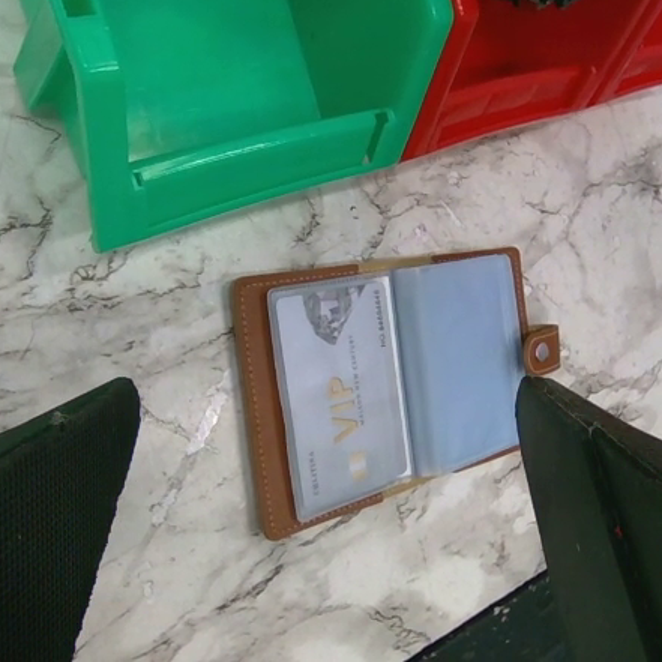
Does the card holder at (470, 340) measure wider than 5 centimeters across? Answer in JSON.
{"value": true}
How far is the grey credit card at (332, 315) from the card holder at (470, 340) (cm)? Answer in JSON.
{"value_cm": 7.1}
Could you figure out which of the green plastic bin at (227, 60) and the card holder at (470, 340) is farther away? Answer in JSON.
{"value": "card holder"}
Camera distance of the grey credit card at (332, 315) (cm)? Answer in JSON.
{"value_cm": 26.8}
